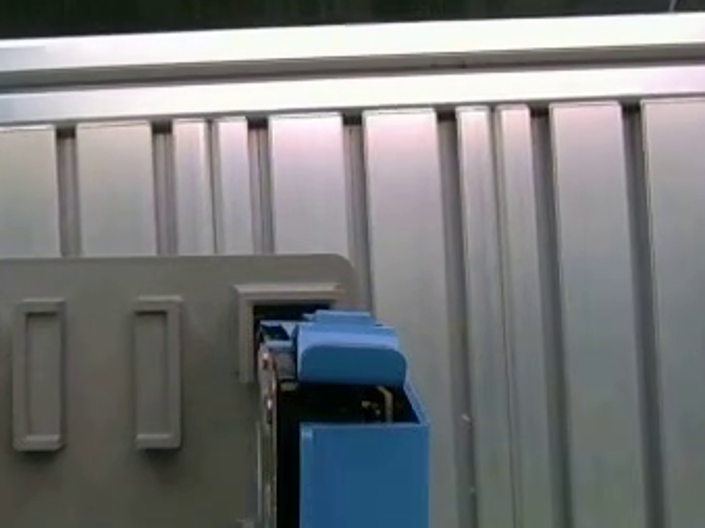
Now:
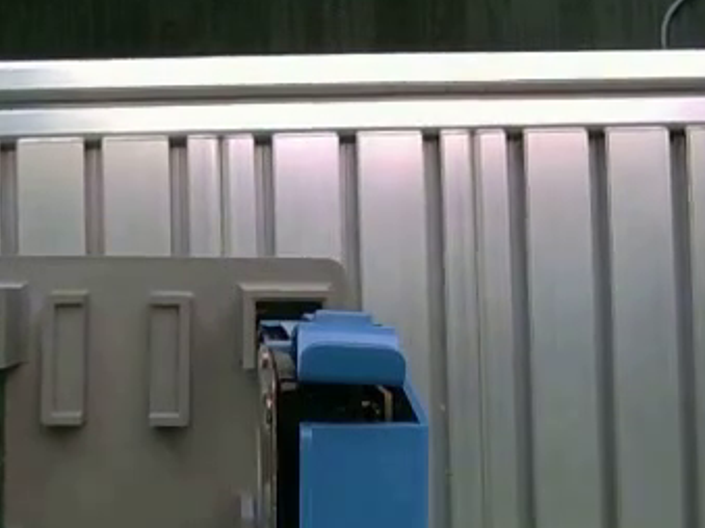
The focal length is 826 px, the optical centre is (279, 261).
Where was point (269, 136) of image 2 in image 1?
[264, 118]
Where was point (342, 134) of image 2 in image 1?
[346, 114]
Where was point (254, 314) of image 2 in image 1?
[252, 319]
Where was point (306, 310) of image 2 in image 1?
[307, 311]
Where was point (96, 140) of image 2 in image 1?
[70, 127]
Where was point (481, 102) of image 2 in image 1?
[501, 75]
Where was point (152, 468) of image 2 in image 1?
[141, 496]
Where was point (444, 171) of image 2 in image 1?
[461, 153]
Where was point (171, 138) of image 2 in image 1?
[154, 123]
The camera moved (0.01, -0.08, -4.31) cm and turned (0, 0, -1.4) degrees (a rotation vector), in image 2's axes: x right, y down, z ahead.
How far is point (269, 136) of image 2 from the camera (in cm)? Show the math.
Same point in image 1: (264, 118)
Lens distortion: small
Corrected for the turn = (264, 118) rotated by (0, 0, 1.4) degrees = (267, 118)
Disparity in y = 118 − 136 = -18 px
Pixels from centre = 118 − 261 = -143 px
Depth = (focal length × move down − pixels from centre × move ahead) ÷ disparity = (826 × (-0.08) − (-143) × (-4.31)) ÷ (-18) = (-66.08 − 616.33) ÷ (-18) = -682.41 ÷ (-18) = 37.9 cm
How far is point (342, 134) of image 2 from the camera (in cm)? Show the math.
Same point in image 1: (346, 114)
Lens distortion: small
Corrected for the turn = (346, 114) rotated by (0, 0, 1.4) degrees = (350, 116)
Disparity in y = 116 − 134 = -18 px
Pixels from centre = 116 − 261 = -145 px
Depth = (focal length × move down − pixels from centre × move ahead) ÷ disparity = (826 × (-0.08) − (-145) × (-4.31)) ÷ (-18) = (-66.08 − 624.95) ÷ (-18) = -691.03 ÷ (-18) = 38.4 cm
